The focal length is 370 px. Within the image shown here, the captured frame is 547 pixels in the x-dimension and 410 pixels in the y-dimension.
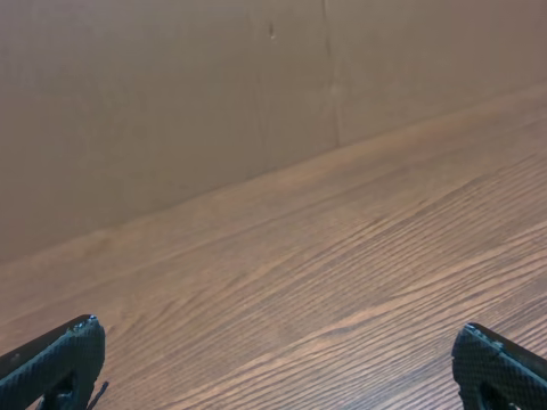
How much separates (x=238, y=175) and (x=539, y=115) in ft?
1.81

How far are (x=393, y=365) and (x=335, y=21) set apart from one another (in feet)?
1.75

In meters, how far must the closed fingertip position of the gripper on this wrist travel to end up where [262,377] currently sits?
0.22

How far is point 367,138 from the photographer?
28.20 inches

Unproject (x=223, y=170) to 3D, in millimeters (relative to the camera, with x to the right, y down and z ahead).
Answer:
(-84, -59, 632)

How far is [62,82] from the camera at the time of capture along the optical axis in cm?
49.6

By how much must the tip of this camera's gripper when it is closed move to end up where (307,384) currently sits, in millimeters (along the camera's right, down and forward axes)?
(25, 102, 184)

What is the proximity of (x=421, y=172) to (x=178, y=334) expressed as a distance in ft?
1.33

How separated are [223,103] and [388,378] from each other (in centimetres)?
46.0

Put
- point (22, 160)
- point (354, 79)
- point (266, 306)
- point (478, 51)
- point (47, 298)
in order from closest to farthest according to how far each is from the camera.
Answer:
point (266, 306) < point (47, 298) < point (22, 160) < point (354, 79) < point (478, 51)

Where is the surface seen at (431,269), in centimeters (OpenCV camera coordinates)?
(15.6, 6.4, 36.1)

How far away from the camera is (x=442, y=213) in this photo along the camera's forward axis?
443mm

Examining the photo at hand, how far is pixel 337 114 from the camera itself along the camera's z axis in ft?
2.20

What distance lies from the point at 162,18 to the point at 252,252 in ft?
1.13

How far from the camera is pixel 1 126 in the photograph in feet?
1.61

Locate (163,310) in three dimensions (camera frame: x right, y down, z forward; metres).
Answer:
(-0.115, 0.110, 0.388)

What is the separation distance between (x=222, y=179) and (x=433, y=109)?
455mm

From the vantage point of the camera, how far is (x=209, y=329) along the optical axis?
35.1 cm

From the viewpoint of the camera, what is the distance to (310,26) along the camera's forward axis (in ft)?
1.94

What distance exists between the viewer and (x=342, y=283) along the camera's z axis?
1.215 feet

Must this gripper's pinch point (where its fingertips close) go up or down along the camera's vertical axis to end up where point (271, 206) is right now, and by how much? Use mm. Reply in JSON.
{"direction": "up", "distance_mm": 31}

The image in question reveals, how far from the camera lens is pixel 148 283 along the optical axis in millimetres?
438

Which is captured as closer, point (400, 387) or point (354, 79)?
point (400, 387)

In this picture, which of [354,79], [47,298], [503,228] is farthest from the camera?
[354,79]

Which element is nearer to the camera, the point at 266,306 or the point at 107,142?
the point at 266,306

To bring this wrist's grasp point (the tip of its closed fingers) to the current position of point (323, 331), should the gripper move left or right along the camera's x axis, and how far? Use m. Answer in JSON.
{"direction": "right", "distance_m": 0.042}
